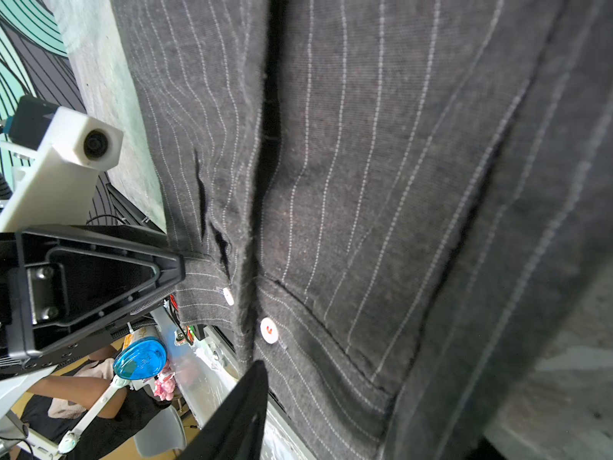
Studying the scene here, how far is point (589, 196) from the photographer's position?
0.041m

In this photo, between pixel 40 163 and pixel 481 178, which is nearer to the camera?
pixel 481 178

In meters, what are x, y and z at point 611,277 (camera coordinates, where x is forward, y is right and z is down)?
(0.045, 0.061, 0.009)

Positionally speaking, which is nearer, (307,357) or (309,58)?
(309,58)

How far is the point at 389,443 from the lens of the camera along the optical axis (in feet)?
0.288

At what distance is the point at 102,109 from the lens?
14.89 inches

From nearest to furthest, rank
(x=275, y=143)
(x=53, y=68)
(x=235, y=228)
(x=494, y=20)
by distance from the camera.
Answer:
(x=494, y=20), (x=275, y=143), (x=235, y=228), (x=53, y=68)

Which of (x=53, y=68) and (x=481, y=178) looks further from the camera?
(x=53, y=68)

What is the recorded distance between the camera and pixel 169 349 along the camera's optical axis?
0.647 metres

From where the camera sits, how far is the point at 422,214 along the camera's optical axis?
6.2 centimetres

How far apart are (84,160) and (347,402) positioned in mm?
209

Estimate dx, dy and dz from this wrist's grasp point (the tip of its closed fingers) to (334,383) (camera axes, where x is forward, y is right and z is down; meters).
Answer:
(0.009, 0.002, 0.008)

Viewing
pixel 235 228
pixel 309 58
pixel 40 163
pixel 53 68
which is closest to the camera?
pixel 309 58

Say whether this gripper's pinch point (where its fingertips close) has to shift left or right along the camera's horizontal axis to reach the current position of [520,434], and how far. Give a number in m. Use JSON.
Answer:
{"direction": "right", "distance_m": 0.053}

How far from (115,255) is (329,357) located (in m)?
0.140

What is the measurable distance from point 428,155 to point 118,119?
367 millimetres

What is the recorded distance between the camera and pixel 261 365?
0.300 feet

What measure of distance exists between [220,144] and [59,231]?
0.372ft

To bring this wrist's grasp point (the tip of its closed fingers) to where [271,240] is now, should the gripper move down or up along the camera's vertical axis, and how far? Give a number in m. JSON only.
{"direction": "up", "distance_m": 0.045}

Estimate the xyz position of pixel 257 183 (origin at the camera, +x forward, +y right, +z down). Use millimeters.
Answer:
(107, -19, -18)

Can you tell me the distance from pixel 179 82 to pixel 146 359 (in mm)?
715

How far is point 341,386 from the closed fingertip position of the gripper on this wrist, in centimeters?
1.2

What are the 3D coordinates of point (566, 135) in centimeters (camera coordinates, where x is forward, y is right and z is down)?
(4.1, 4.7, -1.6)

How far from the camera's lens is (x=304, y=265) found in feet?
0.345

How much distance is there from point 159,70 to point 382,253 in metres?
0.140

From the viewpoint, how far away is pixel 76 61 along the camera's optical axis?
41.3 cm

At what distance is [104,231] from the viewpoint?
197 mm
